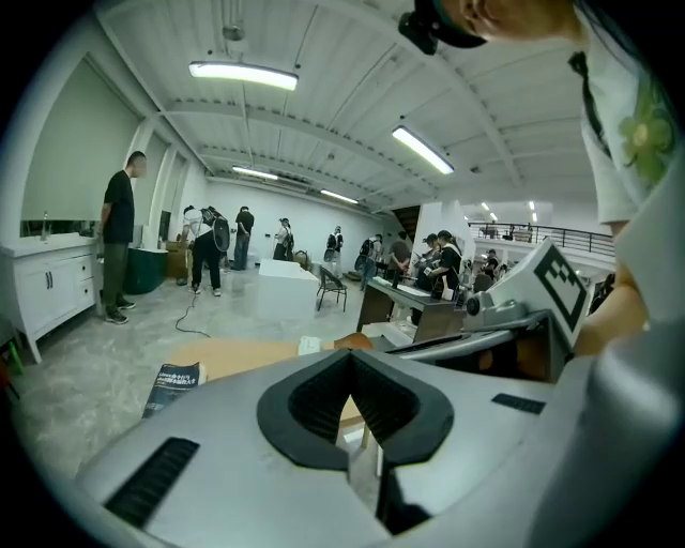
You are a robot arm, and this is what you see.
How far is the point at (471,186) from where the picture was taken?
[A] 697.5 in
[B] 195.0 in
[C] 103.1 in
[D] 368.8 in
C
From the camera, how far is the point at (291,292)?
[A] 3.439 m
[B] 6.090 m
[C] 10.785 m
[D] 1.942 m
D
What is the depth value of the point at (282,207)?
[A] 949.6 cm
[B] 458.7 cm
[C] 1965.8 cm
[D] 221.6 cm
B
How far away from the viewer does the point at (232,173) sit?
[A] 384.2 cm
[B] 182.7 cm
A
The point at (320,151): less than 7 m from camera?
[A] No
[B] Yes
B
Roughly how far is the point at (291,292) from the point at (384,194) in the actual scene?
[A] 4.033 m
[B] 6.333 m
A
